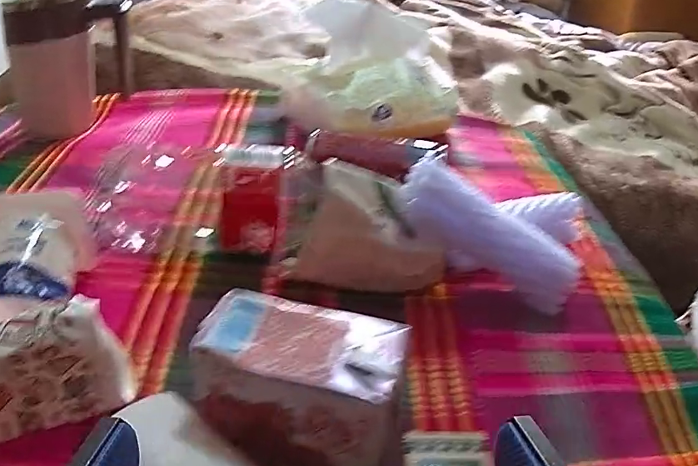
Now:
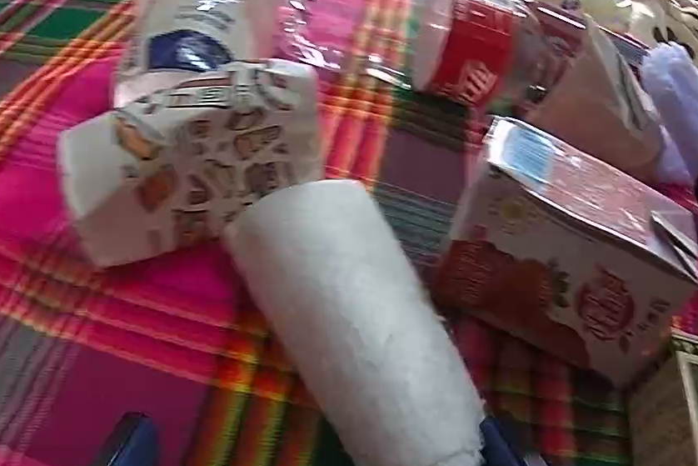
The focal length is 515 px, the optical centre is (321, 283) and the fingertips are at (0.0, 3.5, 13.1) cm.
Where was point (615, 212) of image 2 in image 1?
[307, 358]
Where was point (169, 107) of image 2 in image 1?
out of view
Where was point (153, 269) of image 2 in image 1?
[13, 447]
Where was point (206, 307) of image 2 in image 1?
out of view
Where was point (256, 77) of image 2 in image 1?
[53, 320]
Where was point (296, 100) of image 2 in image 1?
[81, 335]
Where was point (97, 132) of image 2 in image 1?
out of view
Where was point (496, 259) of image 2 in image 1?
[237, 405]
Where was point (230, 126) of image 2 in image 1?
[38, 357]
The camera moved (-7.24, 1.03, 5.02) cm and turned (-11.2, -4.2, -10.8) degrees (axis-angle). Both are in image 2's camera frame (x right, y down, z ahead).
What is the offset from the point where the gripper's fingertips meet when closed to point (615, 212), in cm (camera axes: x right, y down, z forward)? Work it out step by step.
In image 1: (307, 358)
Lens distortion: too large to triangulate
Depth ≈ 12.0 cm
Right of the camera ≈ 7.9 cm
Down from the camera ≈ -1.9 cm
Offset = (right, down, depth) - fingertips = (7.9, -1.9, 12.0) - (0.0, 3.5, 13.1) = (7.9, -5.4, -1.1) cm
Between the fingers? no
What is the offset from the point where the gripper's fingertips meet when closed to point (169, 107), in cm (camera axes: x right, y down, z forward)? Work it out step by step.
In image 1: out of view, so can't triangulate
Depth ≈ 13.1 cm
Right of the camera ≈ -4.2 cm
Down from the camera ≈ -4.8 cm
Offset = (right, down, depth) - fingertips = (-4.2, -4.8, 13.1) - (0.0, 3.5, 13.1) = (-4.2, -8.3, 0.0) cm
Between the fingers? no
